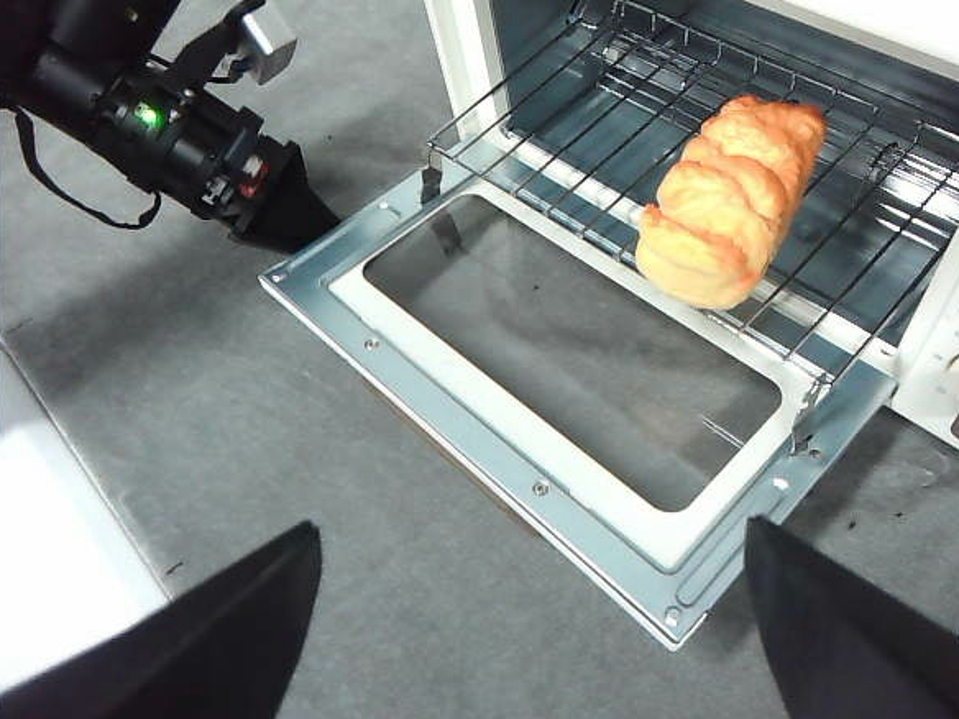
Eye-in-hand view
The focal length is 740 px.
Prompt: Which direction, right or left, would a camera pan that heads toward the lumpy golden-orange bread @ (713, 232)?
Response: Right.

Prompt: The oven @ (634, 421) would fall on which page of a book spread, right or left, if the image is printed as-is?
Response: Right.

Prompt: Swiping the oven @ (634, 421) toward the gripper: right or left, from the camera's view?
Response: Left.

Prompt: If the gripper needs to reach the lumpy golden-orange bread @ (713, 232), does it go left or right from the camera's viewpoint?
Response: Right.

